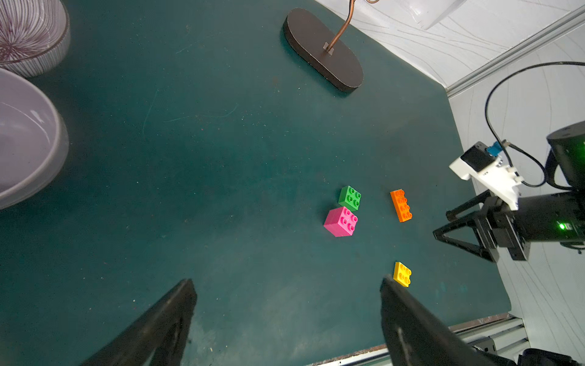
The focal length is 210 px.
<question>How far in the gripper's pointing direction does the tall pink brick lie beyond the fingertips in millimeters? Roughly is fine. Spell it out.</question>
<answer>one hundred eighty-nine millimetres</answer>
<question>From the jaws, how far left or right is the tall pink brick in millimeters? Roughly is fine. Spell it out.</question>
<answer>right: seventy-seven millimetres</answer>
